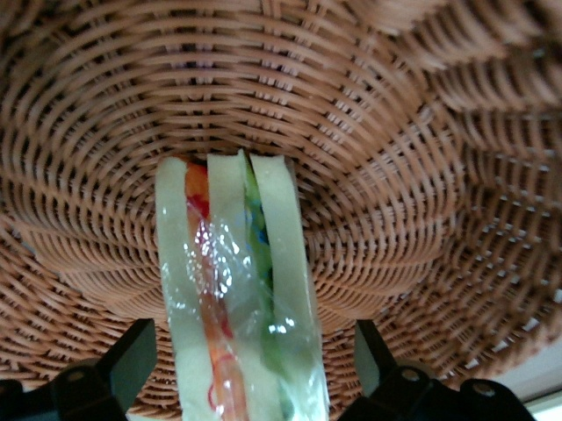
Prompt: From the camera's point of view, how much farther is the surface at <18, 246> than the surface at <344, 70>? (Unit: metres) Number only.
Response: 0.059

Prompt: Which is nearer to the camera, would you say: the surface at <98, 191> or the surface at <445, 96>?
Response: surface at <445, 96>

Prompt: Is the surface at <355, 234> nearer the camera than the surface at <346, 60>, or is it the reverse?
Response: surface at <346, 60>

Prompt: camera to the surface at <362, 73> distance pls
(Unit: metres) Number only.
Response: 0.115

